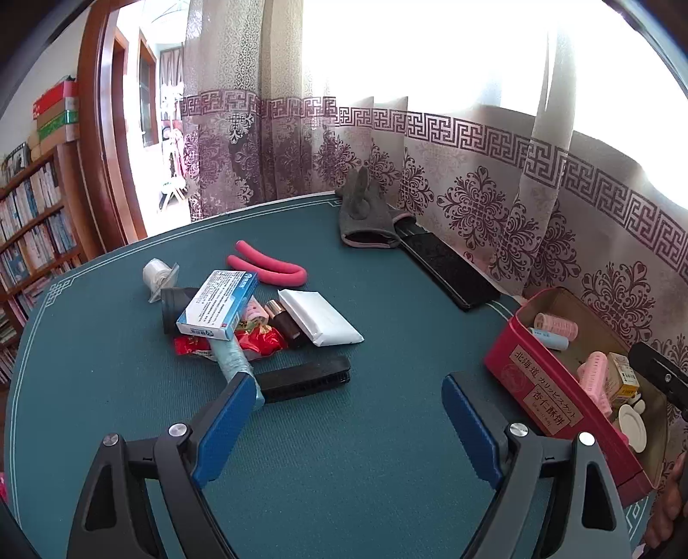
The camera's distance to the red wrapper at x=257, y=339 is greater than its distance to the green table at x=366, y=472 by 0.06 m.
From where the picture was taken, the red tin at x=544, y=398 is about 0.17 m away.
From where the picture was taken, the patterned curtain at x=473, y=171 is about 0.35 m away.
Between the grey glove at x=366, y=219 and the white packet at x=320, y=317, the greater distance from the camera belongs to the grey glove.
